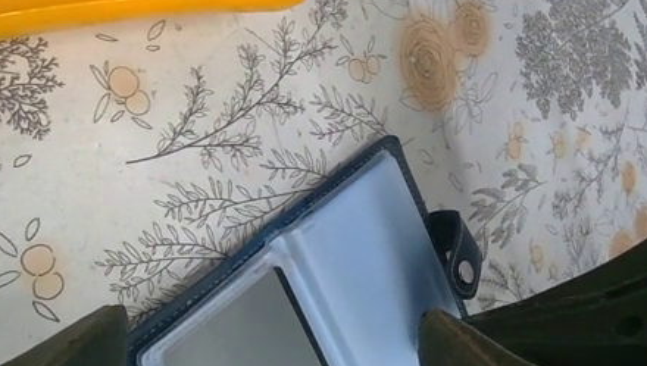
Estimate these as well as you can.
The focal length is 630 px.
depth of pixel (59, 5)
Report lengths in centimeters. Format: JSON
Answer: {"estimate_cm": 15.3}
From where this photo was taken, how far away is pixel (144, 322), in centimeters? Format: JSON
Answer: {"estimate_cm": 19.1}
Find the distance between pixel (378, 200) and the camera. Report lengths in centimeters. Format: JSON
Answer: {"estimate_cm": 25.8}
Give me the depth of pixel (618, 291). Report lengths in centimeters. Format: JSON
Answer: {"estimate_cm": 22.4}
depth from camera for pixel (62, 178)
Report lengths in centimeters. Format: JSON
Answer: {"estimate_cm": 18.2}
